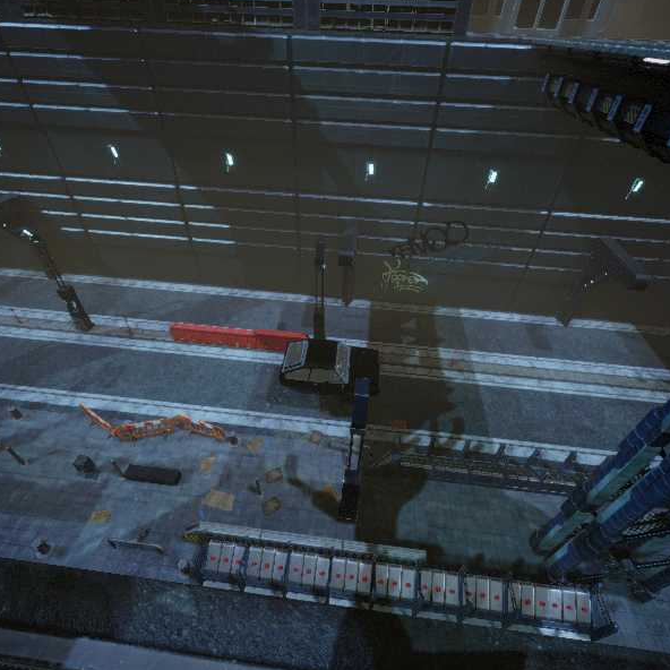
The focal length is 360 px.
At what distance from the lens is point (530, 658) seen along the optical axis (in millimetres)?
9924

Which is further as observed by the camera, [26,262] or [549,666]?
[26,262]

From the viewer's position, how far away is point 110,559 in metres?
10.9

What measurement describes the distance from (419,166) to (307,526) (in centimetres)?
1521

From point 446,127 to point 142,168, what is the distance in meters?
14.4

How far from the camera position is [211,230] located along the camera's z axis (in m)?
19.3

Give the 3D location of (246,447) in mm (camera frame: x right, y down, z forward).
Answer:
(-3355, 4243, 13772)

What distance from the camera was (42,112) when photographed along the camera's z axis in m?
16.4

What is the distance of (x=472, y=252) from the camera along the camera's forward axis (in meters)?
18.4

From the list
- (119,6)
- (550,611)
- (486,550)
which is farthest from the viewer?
(119,6)

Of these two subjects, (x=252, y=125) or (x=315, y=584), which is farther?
(x=252, y=125)

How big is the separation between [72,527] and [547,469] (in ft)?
53.1

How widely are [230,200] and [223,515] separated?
1411cm

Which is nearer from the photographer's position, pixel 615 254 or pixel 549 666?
pixel 549 666

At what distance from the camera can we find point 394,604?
1008cm

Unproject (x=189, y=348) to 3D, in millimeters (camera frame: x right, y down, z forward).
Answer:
(-7107, 623, 17761)

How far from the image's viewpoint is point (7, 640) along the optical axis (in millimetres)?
9750

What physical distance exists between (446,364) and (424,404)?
2.79 meters

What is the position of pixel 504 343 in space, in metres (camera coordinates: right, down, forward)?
(8.72, 0.42, 18.63)

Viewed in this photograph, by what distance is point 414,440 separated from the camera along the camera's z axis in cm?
1418

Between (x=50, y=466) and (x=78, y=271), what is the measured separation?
13.9 metres

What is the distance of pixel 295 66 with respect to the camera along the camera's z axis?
1420cm

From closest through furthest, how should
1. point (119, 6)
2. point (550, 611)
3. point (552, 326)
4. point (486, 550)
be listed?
point (550, 611), point (486, 550), point (119, 6), point (552, 326)
